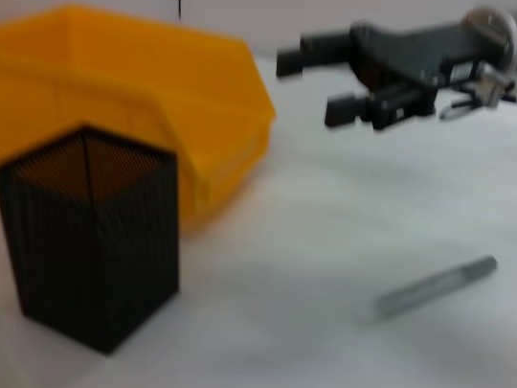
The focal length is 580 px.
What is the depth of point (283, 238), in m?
0.47
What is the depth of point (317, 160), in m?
0.58
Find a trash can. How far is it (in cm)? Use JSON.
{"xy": [99, 292], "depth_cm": 32.1}
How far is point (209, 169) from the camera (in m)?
0.42
